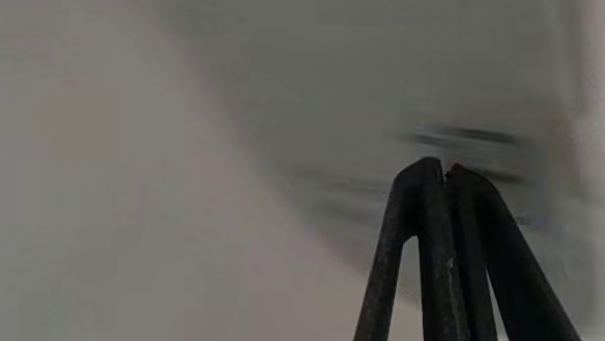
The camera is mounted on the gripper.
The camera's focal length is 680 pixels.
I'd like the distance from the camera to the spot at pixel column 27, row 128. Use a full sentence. From the lens, the spot at pixel column 27, row 128 is about 0.189 metres away.
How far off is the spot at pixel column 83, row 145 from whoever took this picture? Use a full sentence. The depth of the spot at pixel column 83, row 145 is 0.196 metres.
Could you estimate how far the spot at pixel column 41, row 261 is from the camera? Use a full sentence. The z-distance from the camera to the spot at pixel column 41, row 261 is 0.205 metres.
